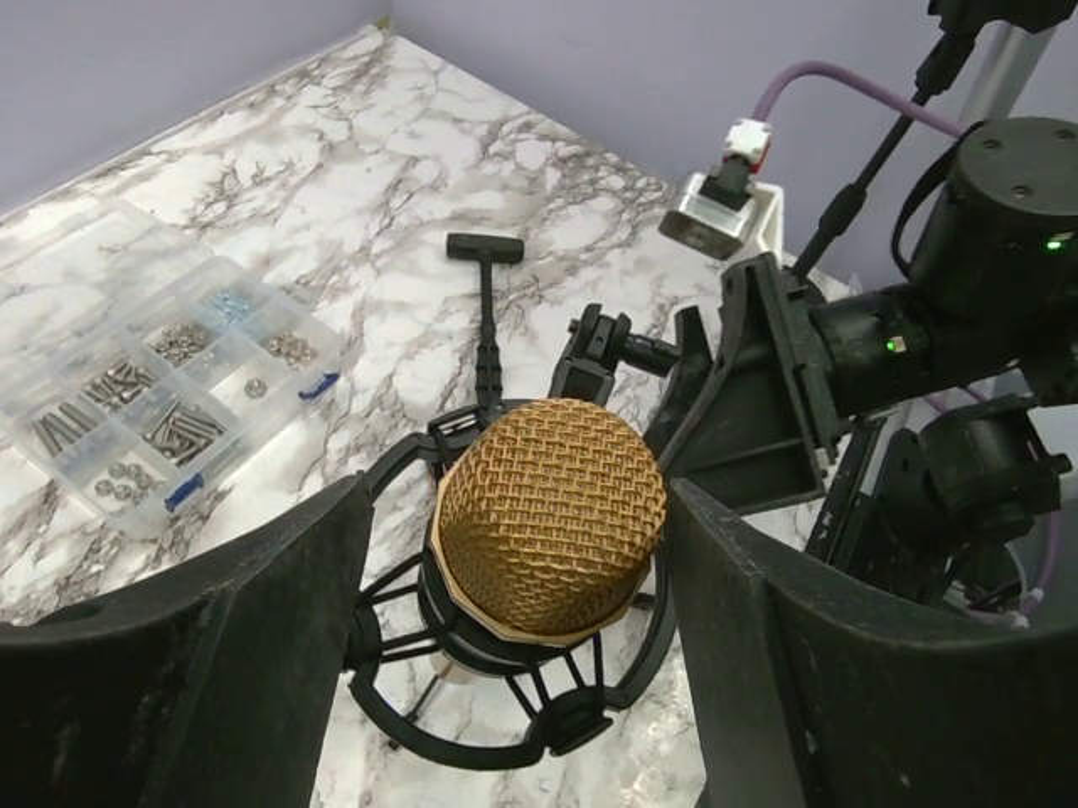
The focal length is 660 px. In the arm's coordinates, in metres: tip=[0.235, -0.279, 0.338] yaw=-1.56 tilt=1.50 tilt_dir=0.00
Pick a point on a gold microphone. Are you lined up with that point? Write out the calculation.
Gold microphone: at (551, 504)
Going straight down, the gripper lands at: (515, 495)
Gap right in the image ≈ 0.004 m
Gap up in the image ≈ -0.013 m
Image right, in the arm's axes = (cos(yaw), sin(yaw)) = (cos(-1.56), sin(-1.56)) = (0.011, -1.000)
Image up, in the arm's axes = (-sin(yaw), cos(yaw)) = (1.000, 0.011)
Move = gap right × image right + gap up × image up = 0.004 × (0.011, -1.000) + (-0.013) × (1.000, 0.011) = (-0.013, -0.004) m
New position = tip + move = (0.235, -0.279) + (-0.013, -0.004) = (0.222, -0.283) m
Length of the move = √((-0.013)² + (-0.004)²) = 0.014 m
Lined up (within 0.02 m)? 0.014 < 0.02, so yes
